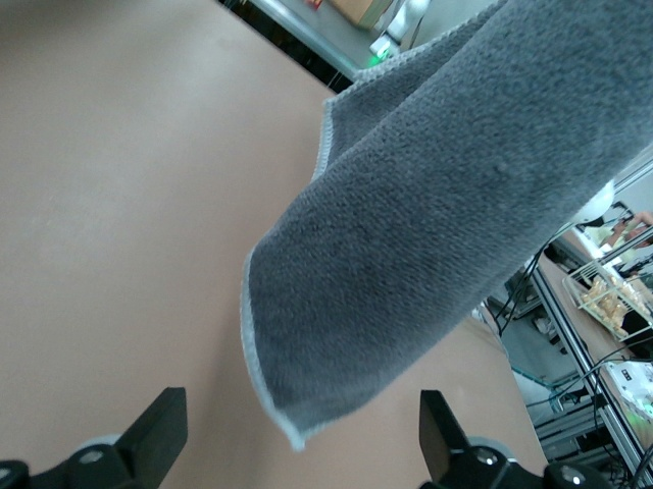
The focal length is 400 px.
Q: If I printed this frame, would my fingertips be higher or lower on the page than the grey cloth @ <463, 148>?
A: Lower.
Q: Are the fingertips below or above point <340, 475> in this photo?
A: Above.
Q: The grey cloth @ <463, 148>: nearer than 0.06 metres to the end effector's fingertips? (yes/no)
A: No.
